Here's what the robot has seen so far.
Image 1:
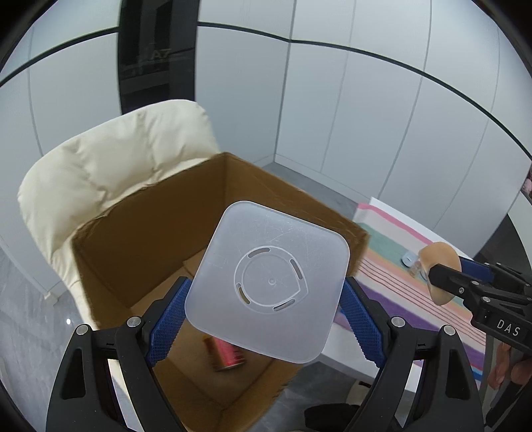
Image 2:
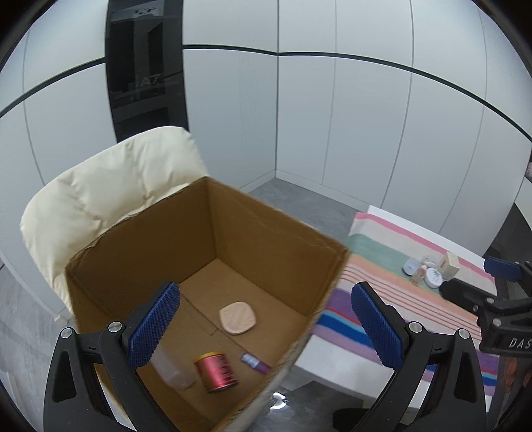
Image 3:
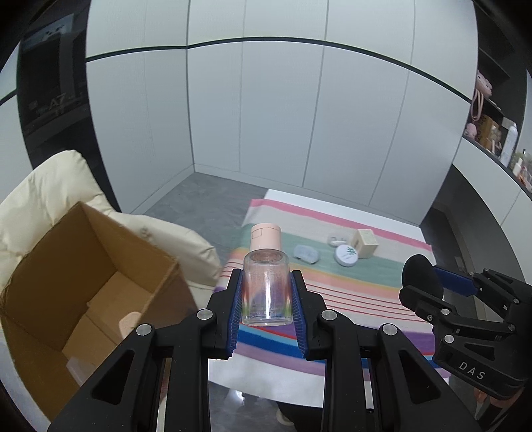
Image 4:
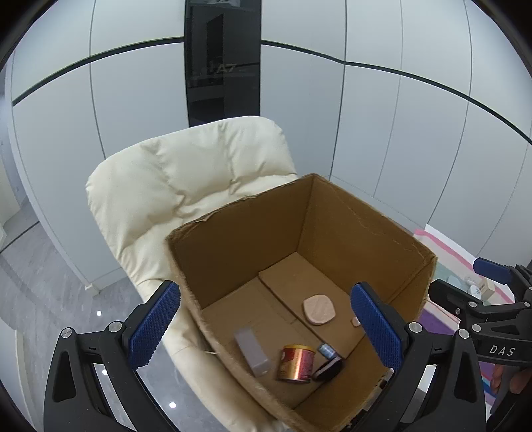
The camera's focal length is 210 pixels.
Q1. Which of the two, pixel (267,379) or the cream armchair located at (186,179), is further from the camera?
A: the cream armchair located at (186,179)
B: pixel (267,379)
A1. A

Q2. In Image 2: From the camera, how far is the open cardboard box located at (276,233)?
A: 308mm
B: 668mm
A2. A

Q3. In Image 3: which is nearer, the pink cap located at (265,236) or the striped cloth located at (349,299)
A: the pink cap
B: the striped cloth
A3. A

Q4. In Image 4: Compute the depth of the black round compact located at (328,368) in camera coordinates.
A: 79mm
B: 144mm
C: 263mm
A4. C

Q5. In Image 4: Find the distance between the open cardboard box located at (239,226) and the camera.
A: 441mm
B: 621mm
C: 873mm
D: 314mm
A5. D

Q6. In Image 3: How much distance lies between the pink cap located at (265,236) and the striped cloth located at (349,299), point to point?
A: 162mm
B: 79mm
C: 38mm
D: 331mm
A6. D

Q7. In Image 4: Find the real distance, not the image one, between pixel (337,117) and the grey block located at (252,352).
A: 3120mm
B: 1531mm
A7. B

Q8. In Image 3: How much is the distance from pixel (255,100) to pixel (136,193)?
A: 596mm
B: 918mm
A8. B

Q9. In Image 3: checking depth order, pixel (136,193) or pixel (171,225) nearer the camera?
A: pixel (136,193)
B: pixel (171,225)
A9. B

